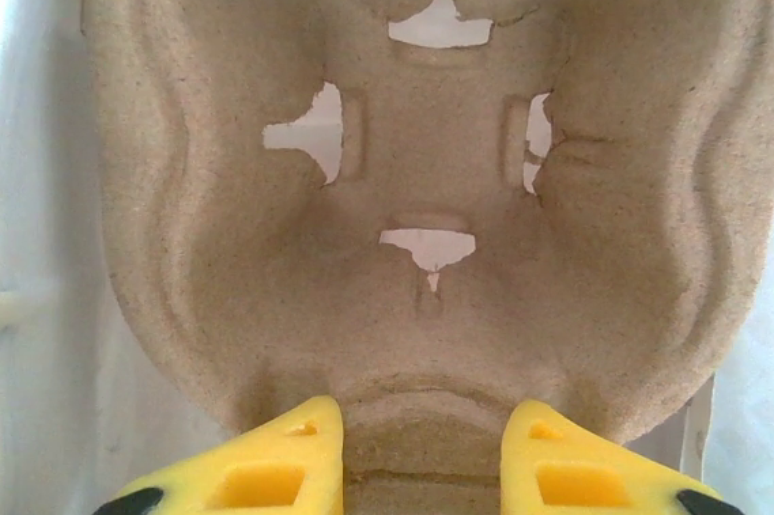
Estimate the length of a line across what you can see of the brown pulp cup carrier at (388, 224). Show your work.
Physical span ≈ 10.1 cm
Edges: (102, 224), (770, 224)
Apparent span = 770 − 102 = 668 px
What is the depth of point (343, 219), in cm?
12.4
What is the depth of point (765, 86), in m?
0.077
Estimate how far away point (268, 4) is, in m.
0.094
